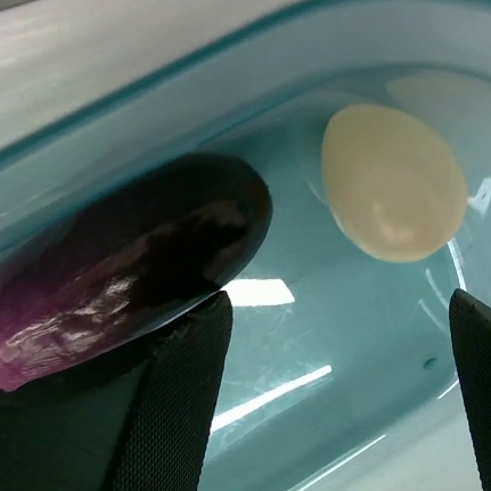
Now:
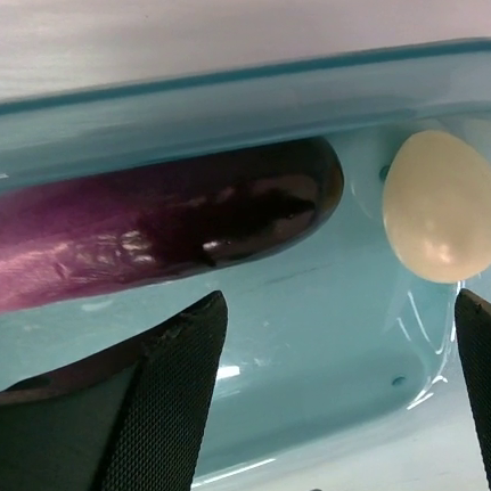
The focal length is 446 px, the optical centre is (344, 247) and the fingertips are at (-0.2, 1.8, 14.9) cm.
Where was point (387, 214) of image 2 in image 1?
[335, 209]
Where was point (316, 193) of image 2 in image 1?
[240, 215]
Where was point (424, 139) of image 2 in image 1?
[344, 119]
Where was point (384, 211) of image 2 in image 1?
[330, 206]
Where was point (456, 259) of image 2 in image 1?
[420, 233]
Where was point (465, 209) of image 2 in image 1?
[409, 179]
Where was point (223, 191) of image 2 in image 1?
[160, 231]
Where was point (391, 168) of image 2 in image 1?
[322, 159]
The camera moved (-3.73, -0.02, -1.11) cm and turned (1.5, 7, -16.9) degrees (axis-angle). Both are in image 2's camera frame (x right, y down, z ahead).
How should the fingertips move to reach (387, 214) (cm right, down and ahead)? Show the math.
In image 1: (335, 209)
Lens distortion: small
Without the rotation = (335, 209) rotated by (-1.5, -7, 16.9) degrees = (291, 211)
Shift in x = 291 - 387 = -96 px
Pixels from centre = 291 - 344 = -53 px
Depth = (focal length × move right - pixels from centre × move ahead) / shift = (446 × (-3.73) - (-53) × (-1.11)) / (-96) = (-1663.58 - 58.83) / (-96) = -1722.41 / (-96) = 17.9 cm
Right of the camera = (x - centre x) × depth / focal length = (387 - 344) × 17.9 / 446 = 1.7 cm
Down from the camera = (y - centre y) × depth / focal length = (214 - 247) × 17.9 / 446 = -1.3 cm
From the fingertips = (right, down, depth) - fingertips = (1.7, -1.3, 17.9) - (-0.2, 1.8, 14.9) = (1.9, -3.1, 3.0) cm
Between the fingers? no
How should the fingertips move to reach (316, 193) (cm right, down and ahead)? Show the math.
In image 1: (240, 215)
Lens distortion: small
Without the rotation = (240, 215) rotated by (-1.5, -7, 16.9) degrees = (194, 188)
Shift in x = 194 - 316 = -122 px
Pixels from centre = 194 - 344 = -150 px
Depth = (focal length × move right - pixels from centre × move ahead) / shift = (446 × (-3.73) - (-150) × (-1.11)) / (-122) = (-1663.58 - 166.5) / (-122) = -1830.08 / (-122) = 15.0 cm
Right of the camera = (x - centre x) × depth / focal length = (316 - 344) × 15.0 / 446 = -0.9 cm
Down from the camera = (y - centre y) × depth / focal length = (193 - 247) × 15.0 / 446 = -1.8 cm
From the fingertips = (right, down, depth) - fingertips = (-0.9, -1.8, 15.0) - (-0.2, 1.8, 14.9) = (-0.7, -3.6, 0.1) cm
Between the fingers? no
